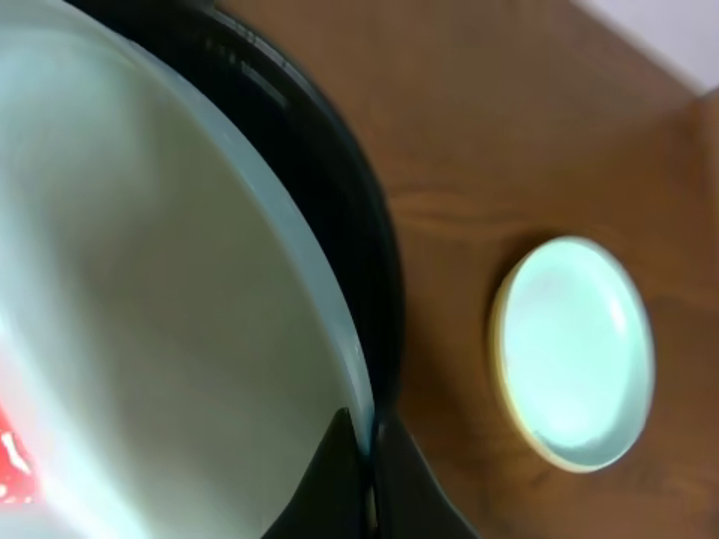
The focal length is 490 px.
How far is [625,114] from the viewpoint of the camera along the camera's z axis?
0.611 m

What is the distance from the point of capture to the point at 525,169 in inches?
18.59

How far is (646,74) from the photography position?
67.0 cm

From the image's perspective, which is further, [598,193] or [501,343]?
[598,193]

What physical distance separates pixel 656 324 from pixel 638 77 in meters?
0.342

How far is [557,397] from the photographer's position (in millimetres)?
422

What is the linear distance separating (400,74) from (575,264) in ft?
0.814

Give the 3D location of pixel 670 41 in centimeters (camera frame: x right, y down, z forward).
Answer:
(44.7, -32.9, 69.6)

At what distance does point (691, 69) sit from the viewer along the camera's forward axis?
29.19 inches

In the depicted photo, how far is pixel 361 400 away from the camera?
0.317 feet

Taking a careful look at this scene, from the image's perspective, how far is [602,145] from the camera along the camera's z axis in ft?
1.854

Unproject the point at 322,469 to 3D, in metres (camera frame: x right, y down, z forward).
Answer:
(-0.005, 0.028, 0.069)

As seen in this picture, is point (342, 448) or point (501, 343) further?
point (501, 343)

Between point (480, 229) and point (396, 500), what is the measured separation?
1.234ft

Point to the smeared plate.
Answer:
(135,285)

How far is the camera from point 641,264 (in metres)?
0.556

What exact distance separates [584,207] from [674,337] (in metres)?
0.196

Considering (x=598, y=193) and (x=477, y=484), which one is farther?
(x=598, y=193)
